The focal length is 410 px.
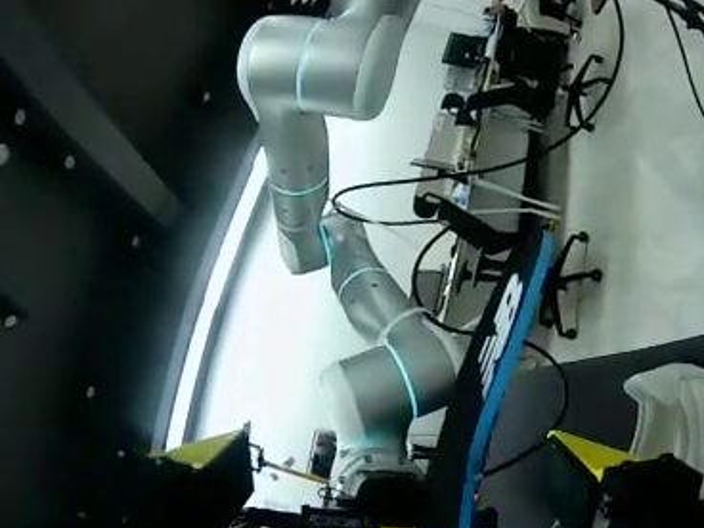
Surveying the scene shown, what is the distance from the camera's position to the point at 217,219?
3462 millimetres

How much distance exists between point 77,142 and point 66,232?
767 millimetres

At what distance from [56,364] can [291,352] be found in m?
2.038

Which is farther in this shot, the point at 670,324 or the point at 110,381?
the point at 110,381

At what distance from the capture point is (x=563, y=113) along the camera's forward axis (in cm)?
306.5

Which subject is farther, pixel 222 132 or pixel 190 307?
pixel 222 132

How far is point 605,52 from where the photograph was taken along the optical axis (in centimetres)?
224.1

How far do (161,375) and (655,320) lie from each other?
3.764m

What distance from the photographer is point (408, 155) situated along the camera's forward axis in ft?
12.314

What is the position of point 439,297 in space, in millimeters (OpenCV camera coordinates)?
(678, 258, 3090)

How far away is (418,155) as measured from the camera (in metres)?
3.743

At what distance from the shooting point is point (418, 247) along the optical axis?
11.389 ft

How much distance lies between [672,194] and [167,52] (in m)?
3.761

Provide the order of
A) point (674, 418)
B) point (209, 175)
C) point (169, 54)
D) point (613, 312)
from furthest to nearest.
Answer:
point (209, 175)
point (169, 54)
point (613, 312)
point (674, 418)

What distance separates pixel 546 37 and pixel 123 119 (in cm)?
355.7

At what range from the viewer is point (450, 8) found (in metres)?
3.975

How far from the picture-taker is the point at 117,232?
2.989 m

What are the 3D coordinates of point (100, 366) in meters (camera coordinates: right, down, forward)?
(-2.203, 0.822, 2.921)

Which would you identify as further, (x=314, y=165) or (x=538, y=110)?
(x=538, y=110)

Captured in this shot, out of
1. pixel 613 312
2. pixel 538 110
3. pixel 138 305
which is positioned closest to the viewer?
pixel 613 312

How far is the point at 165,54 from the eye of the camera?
291.5cm

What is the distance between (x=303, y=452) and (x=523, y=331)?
344.0cm

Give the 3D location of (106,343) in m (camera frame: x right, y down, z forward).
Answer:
(-2.158, 0.634, 2.994)
